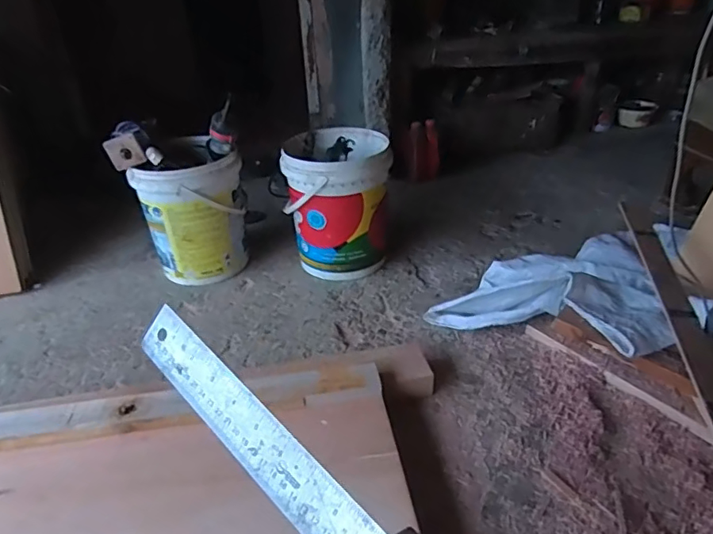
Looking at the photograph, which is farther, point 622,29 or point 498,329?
point 622,29

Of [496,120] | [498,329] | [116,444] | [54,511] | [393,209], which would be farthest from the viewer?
[496,120]

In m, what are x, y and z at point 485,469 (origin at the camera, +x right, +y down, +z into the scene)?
(0.240, 0.378, 1.022)

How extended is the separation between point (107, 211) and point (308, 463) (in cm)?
193.3

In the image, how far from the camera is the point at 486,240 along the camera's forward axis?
70.84 inches

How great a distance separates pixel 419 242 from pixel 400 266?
0.789 ft

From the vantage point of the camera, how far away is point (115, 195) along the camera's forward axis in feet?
6.65

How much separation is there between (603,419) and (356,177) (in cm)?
79.8

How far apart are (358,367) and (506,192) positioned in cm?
116.7

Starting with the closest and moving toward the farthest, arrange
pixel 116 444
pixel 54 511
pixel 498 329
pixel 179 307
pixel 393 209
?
pixel 54 511
pixel 116 444
pixel 498 329
pixel 179 307
pixel 393 209

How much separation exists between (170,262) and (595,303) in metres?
1.16

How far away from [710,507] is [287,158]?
1.20 metres

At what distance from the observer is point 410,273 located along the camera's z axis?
1.63 metres

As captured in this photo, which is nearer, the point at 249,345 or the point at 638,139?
the point at 249,345

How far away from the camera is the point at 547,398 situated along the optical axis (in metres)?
1.15

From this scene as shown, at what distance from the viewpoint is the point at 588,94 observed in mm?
2431

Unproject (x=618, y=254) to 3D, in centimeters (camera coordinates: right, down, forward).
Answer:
(71.8, -3.3, 152.7)

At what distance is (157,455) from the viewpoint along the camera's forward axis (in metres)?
1.00

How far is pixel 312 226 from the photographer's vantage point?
1.53 m

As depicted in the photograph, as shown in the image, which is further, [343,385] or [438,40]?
[438,40]

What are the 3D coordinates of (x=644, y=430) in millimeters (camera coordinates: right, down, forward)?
(557, 318, 1071)

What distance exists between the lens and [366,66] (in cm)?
199.3

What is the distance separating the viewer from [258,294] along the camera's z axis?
1.59 metres
